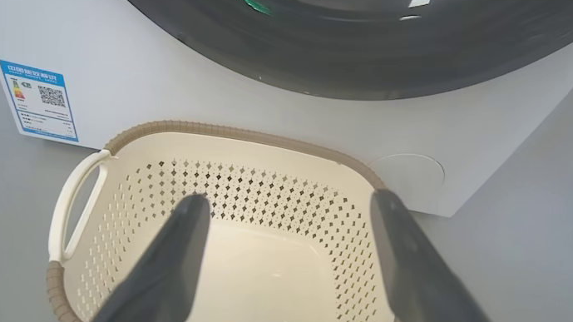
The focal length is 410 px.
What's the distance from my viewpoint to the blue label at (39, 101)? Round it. 17 in.
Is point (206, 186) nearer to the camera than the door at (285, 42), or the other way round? The door at (285, 42).
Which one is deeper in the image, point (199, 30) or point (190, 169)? Point (190, 169).
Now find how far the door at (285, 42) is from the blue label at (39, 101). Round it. 11 in.
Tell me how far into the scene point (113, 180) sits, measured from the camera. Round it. 15 in.
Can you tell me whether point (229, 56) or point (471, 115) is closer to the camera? Point (229, 56).
